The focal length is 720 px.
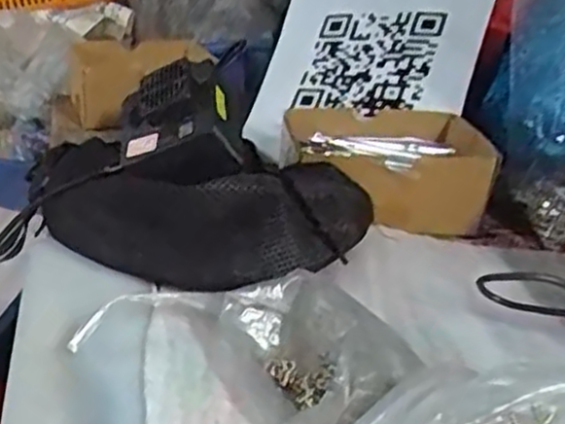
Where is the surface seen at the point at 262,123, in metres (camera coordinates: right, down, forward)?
(-0.025, -0.099, 0.827)

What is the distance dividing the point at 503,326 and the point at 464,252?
81 millimetres

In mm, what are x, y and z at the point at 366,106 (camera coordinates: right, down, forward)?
(79, -103, 747)

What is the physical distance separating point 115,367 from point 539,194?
1.378ft

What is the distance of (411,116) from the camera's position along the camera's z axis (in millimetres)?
709

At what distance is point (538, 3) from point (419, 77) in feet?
0.400

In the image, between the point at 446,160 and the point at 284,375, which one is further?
the point at 446,160

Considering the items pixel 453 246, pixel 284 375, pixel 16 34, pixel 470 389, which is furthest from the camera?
pixel 16 34

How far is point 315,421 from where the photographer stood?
0.381 meters

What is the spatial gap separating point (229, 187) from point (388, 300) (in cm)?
13.7

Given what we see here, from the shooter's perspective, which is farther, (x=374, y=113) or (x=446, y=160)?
(x=374, y=113)

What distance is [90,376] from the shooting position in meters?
0.401

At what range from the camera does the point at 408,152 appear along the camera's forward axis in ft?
2.164

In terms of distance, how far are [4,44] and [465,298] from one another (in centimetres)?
84.2

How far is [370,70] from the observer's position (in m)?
0.769

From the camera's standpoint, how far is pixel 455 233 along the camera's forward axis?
640 mm

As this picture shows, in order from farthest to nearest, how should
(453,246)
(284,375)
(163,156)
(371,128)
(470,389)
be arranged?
1. (371,128)
2. (453,246)
3. (163,156)
4. (284,375)
5. (470,389)

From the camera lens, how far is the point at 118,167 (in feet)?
1.726

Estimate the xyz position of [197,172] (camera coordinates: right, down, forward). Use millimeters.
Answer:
(-59, -27, 503)

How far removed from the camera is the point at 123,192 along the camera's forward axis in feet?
1.730

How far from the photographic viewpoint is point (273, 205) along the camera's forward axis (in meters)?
0.513

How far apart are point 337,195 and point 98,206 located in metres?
0.177

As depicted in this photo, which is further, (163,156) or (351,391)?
(163,156)
